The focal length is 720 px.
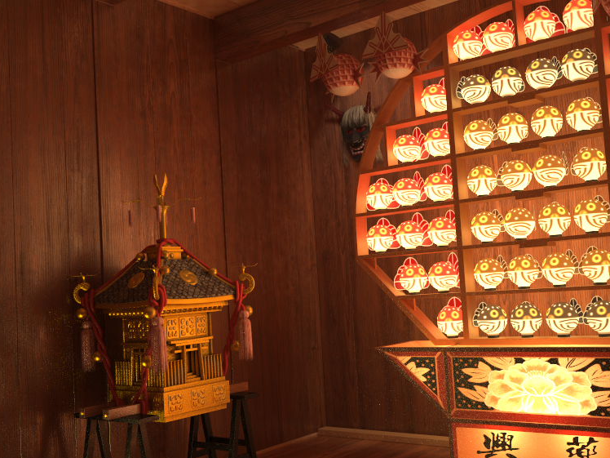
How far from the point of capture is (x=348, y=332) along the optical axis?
15.0ft

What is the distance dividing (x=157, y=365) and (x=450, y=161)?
167 cm

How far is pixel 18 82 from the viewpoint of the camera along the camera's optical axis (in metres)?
3.29

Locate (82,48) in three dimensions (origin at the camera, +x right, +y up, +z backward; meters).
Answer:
(-1.07, 0.87, -3.56)

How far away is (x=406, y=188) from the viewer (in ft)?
11.8

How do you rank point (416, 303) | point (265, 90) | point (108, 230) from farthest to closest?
1. point (265, 90)
2. point (416, 303)
3. point (108, 230)

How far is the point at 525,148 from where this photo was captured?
3.19 m

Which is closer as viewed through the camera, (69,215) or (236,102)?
(69,215)

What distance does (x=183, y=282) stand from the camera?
3250 mm

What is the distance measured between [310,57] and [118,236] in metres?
1.96

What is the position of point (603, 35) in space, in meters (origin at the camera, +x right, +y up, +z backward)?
(1.27, 0.83, -3.01)

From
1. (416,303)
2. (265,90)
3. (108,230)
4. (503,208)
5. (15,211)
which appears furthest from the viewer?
(265,90)

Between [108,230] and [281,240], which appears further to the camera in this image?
[281,240]

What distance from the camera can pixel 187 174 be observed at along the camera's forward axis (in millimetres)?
3986

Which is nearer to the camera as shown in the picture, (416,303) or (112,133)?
(112,133)

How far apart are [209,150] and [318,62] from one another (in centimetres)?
89

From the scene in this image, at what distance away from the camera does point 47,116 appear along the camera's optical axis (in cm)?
338

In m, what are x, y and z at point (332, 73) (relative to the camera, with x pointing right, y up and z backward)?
(0.14, 0.76, -3.54)

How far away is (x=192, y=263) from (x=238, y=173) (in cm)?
102

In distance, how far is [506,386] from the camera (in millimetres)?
3084

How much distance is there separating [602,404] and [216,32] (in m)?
2.88

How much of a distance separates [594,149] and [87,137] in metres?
2.34

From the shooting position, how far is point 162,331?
119 inches
